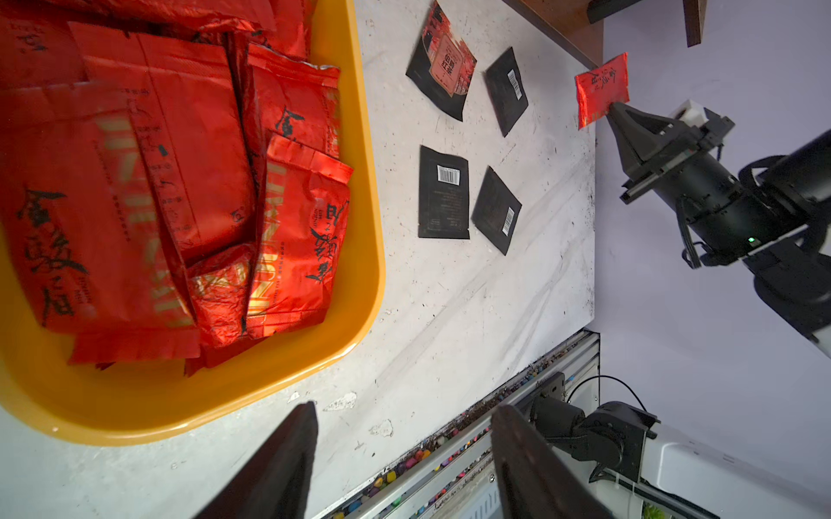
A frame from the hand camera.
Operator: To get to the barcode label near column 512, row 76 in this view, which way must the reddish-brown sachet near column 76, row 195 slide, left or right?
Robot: right
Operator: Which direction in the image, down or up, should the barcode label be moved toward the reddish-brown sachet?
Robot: down
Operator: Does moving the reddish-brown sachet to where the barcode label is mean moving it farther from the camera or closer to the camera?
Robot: farther
